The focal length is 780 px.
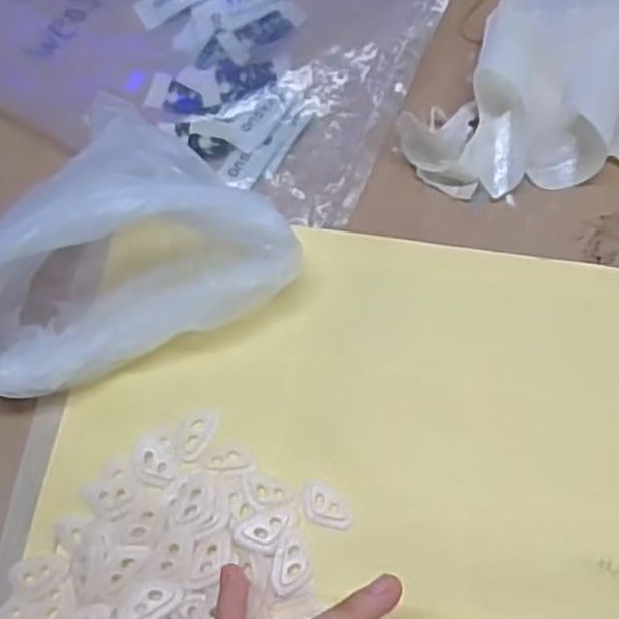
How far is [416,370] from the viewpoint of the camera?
33.9 centimetres

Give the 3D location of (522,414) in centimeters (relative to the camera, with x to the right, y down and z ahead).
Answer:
(9.3, 4.6, 33.0)

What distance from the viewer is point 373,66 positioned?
36.8 cm

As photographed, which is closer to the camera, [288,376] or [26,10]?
[288,376]

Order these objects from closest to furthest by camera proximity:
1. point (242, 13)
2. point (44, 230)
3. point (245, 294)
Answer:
point (44, 230) < point (245, 294) < point (242, 13)

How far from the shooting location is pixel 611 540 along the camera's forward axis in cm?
30.3

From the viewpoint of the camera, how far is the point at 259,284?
33.5 centimetres

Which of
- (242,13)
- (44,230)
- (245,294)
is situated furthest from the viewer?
(242,13)

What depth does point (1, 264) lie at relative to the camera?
30.9 cm

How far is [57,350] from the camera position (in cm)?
33.6

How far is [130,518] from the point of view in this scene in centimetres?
32.0

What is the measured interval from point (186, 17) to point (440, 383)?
234 millimetres

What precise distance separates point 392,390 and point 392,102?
138mm

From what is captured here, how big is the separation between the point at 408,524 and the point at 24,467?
0.538 ft

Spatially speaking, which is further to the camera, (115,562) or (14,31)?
(14,31)

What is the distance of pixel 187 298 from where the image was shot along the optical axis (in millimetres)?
337

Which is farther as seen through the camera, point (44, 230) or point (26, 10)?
point (26, 10)

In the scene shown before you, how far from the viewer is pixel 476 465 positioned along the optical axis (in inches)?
12.78

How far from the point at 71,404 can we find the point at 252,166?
0.139 metres

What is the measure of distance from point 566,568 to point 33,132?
0.321 metres

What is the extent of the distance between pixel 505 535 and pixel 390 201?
0.161m

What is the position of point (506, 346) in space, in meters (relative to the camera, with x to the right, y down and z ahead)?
(0.089, 0.017, 0.340)

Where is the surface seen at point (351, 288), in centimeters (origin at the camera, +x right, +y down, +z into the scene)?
(2.0, -0.9, 34.9)
